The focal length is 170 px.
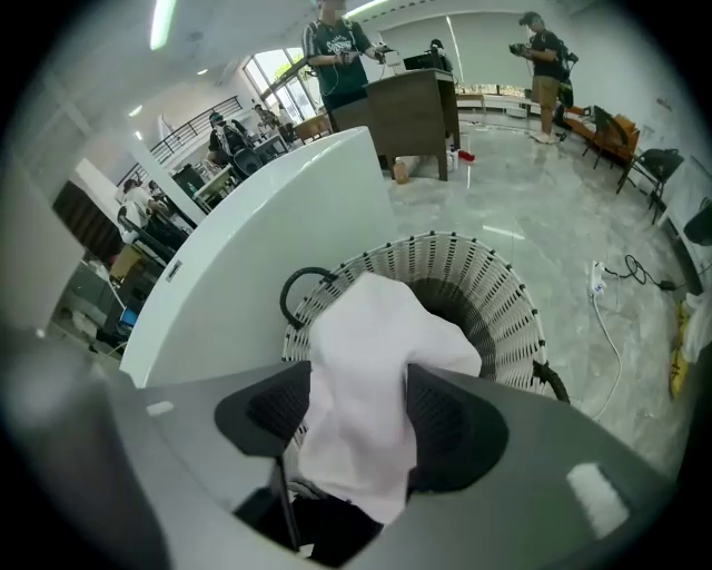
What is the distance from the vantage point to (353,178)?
373mm

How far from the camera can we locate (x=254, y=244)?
0.228m

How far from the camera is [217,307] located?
20.6cm

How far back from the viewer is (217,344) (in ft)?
0.699

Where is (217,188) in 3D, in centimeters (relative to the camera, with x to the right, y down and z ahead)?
(-208.3, -134.3, 182.4)

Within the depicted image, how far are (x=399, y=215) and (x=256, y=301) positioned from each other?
37.35 inches

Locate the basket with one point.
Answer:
(500, 294)

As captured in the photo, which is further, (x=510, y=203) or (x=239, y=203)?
(x=510, y=203)

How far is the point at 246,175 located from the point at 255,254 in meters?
2.605

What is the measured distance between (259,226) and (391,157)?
4.161ft

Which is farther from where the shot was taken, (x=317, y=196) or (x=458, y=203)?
(x=458, y=203)

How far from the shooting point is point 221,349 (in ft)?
0.718

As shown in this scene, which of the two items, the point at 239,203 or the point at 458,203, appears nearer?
the point at 239,203

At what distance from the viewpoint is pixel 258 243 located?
233 millimetres

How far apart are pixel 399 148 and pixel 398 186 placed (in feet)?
0.922

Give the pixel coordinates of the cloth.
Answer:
[373,366]

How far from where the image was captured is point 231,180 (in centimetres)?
206.6

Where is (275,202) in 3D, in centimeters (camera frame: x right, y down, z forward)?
(-13.5, -12.5, 23.6)

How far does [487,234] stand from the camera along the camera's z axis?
698 mm
